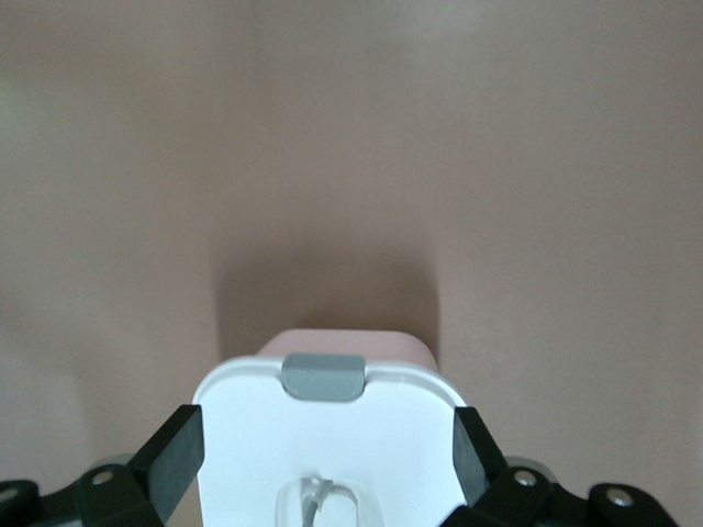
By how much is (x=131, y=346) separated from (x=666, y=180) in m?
0.614

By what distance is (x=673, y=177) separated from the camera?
405mm

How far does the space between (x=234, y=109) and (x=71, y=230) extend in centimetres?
24.5

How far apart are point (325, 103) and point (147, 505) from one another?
402 millimetres

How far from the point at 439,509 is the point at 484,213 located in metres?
0.276

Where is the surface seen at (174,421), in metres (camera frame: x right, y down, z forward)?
(-0.058, 0.049, 0.136)

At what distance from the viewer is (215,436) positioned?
1.181ft

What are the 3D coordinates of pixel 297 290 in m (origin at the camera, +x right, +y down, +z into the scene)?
(-0.065, 0.025, 0.478)

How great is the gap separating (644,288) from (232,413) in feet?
1.370

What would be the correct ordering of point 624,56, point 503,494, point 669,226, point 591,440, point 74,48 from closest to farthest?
1. point 503,494
2. point 624,56
3. point 669,226
4. point 74,48
5. point 591,440

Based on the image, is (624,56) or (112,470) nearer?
(112,470)

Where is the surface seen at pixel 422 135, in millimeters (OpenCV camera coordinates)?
(67, -132, 423)

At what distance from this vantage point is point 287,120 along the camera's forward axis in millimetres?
435

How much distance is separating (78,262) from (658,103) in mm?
638

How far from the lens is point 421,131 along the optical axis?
42.3 centimetres

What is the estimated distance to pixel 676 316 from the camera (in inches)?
17.13

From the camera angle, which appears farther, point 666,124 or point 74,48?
point 74,48

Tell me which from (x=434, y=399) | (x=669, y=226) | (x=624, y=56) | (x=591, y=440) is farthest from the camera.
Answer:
(x=591, y=440)

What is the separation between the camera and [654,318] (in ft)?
1.438

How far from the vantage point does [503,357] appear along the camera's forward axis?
46.8 cm

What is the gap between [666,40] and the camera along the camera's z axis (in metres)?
0.379

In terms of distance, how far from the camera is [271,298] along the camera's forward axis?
48.4 centimetres
